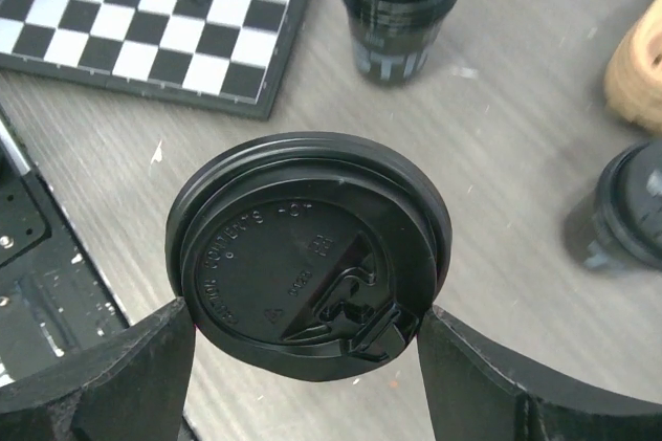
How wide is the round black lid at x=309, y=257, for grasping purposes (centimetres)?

Somewhere near 8.1 cm.

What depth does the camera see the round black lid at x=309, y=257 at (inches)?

Maybe 5.1 in.

